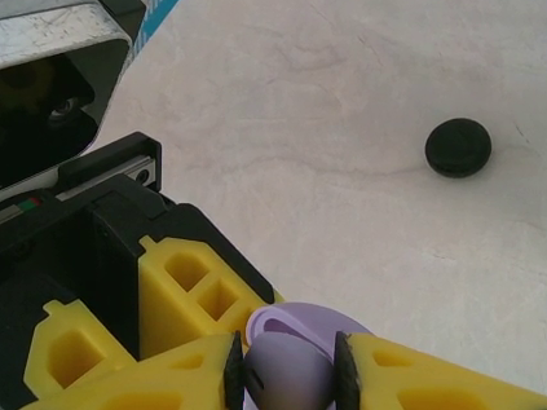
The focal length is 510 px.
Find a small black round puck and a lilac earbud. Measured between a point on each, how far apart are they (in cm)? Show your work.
Small black round puck: pixel (458, 146), depth ≈ 38.7 cm
Lilac earbud: pixel (289, 374), depth ≈ 8.6 cm
Gap in the image plane ≈ 14.4 cm
Depth gap = 38.7 - 8.6 = 30.1 cm
Total distance = √(gap in the image plane² + depth gap²) = √(14.4² + 30.1²) = 33.4 cm
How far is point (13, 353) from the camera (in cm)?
10.3
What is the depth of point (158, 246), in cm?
13.3
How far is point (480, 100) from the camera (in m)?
0.416
